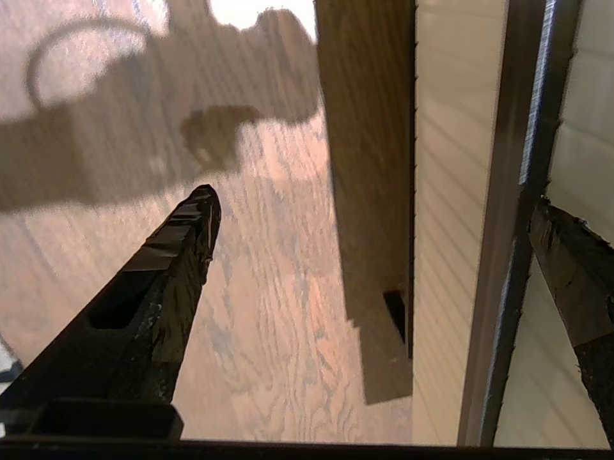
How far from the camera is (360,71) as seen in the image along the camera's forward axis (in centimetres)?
37.4

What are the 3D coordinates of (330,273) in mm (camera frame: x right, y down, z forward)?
(28, 53, 492)

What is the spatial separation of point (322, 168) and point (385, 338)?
273mm

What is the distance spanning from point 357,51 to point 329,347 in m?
0.374

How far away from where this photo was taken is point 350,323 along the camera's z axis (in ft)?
1.771

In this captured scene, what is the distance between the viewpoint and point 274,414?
61.5cm

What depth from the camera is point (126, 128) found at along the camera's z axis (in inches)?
14.98

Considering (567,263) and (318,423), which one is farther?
(318,423)

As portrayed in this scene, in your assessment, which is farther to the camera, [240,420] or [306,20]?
[240,420]

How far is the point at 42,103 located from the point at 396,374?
21.21 inches

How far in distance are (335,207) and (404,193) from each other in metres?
0.077

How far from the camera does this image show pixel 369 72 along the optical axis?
374 millimetres

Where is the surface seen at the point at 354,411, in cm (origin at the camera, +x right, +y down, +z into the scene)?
(7.4, 28.4, 63.7)

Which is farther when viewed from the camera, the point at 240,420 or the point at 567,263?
the point at 240,420

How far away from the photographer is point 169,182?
411mm

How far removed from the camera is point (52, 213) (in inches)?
16.35

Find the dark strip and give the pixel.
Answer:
(526,160)

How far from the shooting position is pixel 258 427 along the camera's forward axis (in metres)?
0.623
